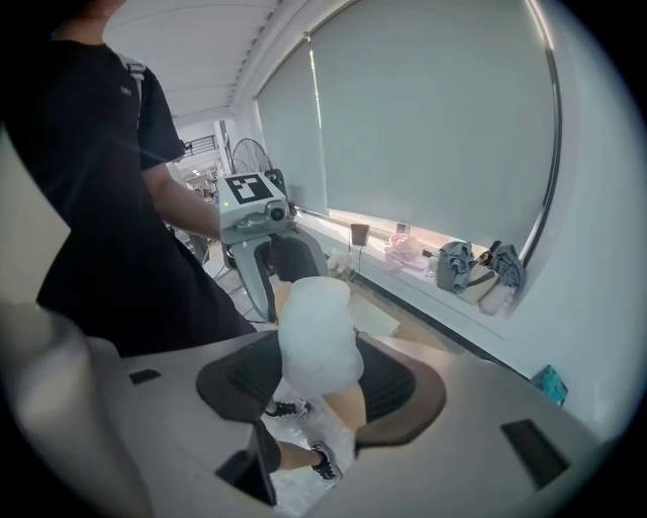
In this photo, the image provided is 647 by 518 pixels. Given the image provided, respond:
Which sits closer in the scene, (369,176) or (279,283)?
(369,176)

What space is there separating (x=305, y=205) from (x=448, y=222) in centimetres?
166.7

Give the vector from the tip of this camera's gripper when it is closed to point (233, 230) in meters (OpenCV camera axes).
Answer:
(-0.108, -0.089, 0.068)

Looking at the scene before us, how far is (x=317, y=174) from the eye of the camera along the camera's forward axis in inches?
60.54

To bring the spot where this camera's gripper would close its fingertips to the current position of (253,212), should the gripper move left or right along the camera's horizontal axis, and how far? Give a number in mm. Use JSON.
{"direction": "left", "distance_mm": 84}

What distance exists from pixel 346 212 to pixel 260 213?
1415 millimetres

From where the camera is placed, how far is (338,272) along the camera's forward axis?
24.59 inches

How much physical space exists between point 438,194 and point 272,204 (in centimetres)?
105.3

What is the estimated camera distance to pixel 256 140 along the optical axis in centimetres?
211.2

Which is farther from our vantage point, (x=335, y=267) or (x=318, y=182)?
(x=318, y=182)

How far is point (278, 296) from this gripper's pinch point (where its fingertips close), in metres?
0.799

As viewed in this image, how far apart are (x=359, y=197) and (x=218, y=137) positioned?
22.193 feet

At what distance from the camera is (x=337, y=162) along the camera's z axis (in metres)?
1.262

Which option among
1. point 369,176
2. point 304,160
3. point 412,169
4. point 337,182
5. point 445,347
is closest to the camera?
point 445,347

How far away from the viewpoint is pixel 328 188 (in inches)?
59.38

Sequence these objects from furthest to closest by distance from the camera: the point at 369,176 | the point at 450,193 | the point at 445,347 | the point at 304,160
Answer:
the point at 304,160
the point at 369,176
the point at 450,193
the point at 445,347

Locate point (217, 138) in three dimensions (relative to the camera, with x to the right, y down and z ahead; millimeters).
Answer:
(-4152, -4709, 4310)

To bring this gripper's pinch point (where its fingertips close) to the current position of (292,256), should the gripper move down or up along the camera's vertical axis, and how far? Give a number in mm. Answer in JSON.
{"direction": "up", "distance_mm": 56}

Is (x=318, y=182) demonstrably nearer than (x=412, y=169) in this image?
No

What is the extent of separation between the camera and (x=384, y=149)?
90.2cm

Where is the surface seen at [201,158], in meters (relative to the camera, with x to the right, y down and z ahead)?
(-4.969, -4.066, 4.531)

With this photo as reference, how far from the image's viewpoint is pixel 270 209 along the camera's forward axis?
0.604 ft

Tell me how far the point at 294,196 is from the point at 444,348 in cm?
230.1

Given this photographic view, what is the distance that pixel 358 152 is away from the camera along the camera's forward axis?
106.1 centimetres

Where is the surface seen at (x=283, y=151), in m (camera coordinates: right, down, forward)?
(-0.554, -1.470, 1.807)

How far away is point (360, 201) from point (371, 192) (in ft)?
0.475

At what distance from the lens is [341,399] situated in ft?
1.343
